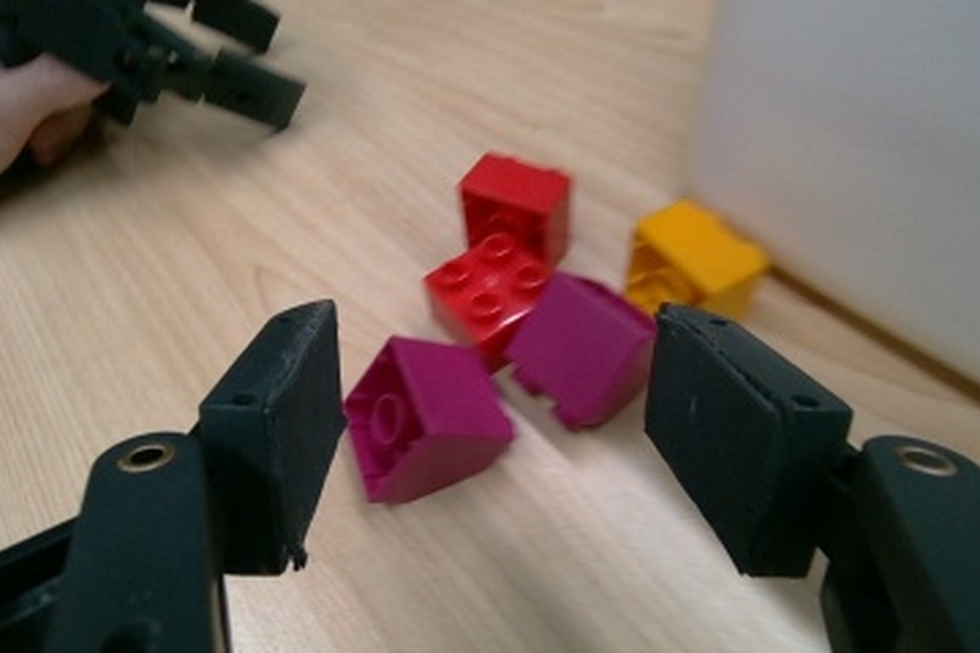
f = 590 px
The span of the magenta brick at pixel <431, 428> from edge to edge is 4.2 cm.
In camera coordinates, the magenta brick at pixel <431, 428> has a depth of 13.7 cm.
